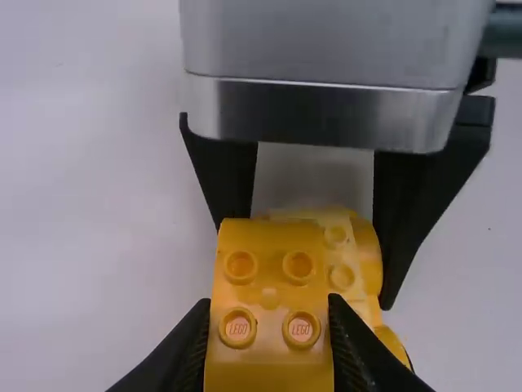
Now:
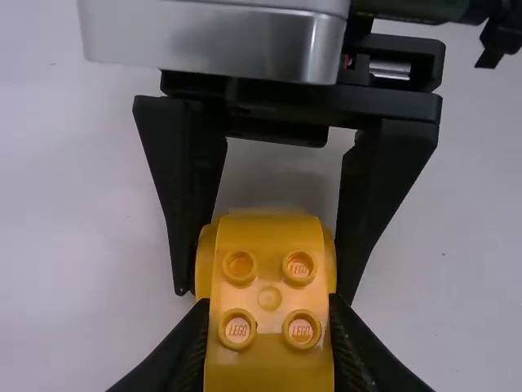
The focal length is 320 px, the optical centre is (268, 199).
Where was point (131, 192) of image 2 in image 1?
[178, 198]
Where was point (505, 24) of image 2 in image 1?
moved
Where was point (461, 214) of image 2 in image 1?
[499, 186]
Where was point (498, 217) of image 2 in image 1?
out of view
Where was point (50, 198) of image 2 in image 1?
[100, 212]
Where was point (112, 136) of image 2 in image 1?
[145, 142]
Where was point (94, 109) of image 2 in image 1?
[121, 115]
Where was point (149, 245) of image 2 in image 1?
[207, 249]
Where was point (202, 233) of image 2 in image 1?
moved
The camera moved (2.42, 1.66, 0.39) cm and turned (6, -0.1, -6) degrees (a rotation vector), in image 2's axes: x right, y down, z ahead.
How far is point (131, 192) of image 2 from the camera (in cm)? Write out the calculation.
Match in image 1: (178, 198)
Lens distortion: small
Corrected for the turn = (178, 198) rotated by (-6, 0.1, 6) degrees = (177, 222)
Disparity in x = 177 - 131 = 46 px
Pixels from centre = 177 - 268 = -91 px
Depth = (focal length * move right - pixels from centre * move ahead) / disparity = (320 * 2.42 - (-91) * 0.39) / 46 = (774.4 - (-35.49)) / 46 = 809.89 / 46 = 17.6 cm
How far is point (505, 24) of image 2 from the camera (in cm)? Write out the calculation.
Match in image 1: it moved, so can't triangulate
Depth by eye ~ 7.8 cm
